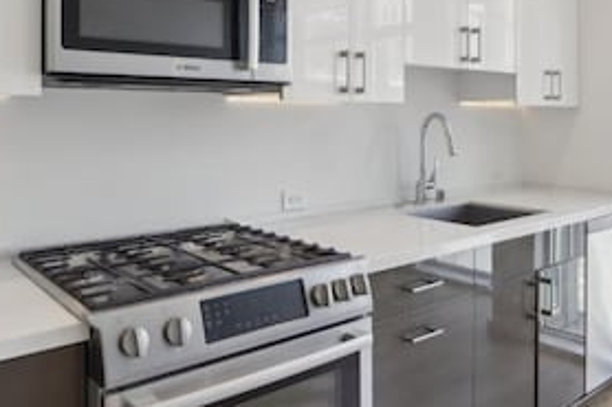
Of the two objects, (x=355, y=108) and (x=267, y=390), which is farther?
(x=355, y=108)

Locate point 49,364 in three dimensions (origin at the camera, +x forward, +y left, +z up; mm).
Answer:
(1301, 533, -326)

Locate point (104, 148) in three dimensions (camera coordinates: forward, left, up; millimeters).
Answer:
(2021, 668, 185)

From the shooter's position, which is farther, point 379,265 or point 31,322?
point 379,265

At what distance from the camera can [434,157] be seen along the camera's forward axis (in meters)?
3.18

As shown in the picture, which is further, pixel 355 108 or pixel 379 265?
pixel 355 108

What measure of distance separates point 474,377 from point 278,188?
0.98 metres

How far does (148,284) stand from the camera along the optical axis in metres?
1.52

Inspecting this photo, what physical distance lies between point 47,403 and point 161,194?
3.21 feet

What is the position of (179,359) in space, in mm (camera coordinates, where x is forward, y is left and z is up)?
(1440, 290, -345)

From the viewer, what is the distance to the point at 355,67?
90.9 inches

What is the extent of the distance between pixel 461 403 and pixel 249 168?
1.12 m

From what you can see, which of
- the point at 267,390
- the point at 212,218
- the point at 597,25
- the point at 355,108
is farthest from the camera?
the point at 597,25

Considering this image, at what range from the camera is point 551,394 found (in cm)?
279

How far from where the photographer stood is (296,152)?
2.56m

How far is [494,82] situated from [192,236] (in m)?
1.83

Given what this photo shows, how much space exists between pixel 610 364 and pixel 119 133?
257 centimetres

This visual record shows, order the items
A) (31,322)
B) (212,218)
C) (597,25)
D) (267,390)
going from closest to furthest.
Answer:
1. (31,322)
2. (267,390)
3. (212,218)
4. (597,25)

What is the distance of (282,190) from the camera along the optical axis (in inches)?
99.6

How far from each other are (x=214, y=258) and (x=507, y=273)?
1.24 meters

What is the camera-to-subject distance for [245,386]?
1521 millimetres

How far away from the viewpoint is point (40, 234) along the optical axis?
1.91m

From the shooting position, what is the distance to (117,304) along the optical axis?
137 cm
